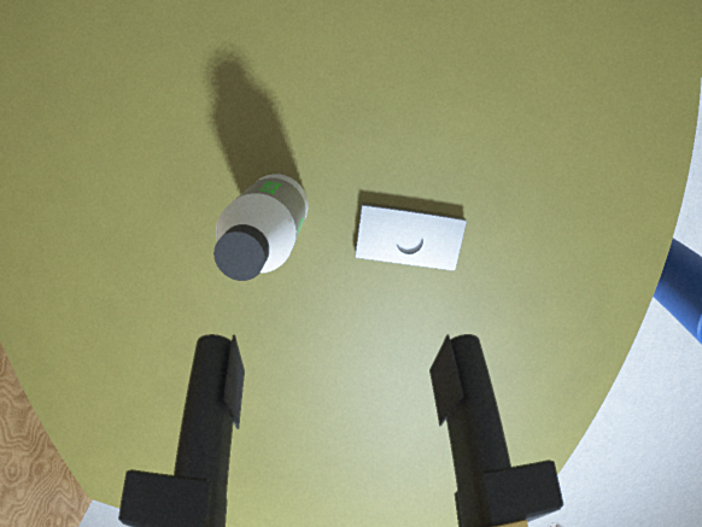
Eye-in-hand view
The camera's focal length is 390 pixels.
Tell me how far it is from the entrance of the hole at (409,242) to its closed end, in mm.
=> 4 millimetres
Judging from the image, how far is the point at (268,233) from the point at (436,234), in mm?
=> 141 millimetres
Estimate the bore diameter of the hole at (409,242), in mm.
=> 22 millimetres
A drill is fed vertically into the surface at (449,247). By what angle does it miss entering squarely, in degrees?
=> 0 degrees
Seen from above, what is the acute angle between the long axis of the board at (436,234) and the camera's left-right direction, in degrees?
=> 7 degrees
